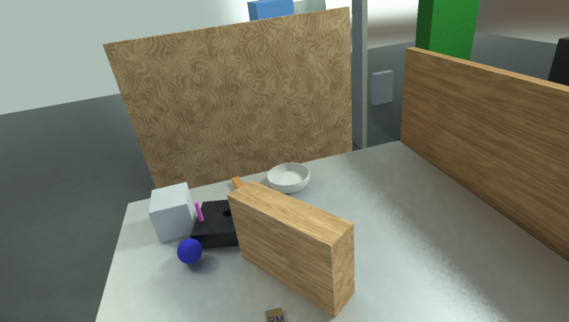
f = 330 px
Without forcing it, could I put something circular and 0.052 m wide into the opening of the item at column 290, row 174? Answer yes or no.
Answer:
yes
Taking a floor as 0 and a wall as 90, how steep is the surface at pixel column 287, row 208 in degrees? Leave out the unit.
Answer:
0
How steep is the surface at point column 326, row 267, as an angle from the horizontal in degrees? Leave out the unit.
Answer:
90
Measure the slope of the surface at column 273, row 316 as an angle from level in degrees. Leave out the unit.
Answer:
0
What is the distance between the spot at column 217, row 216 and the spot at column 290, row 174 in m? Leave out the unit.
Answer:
0.224
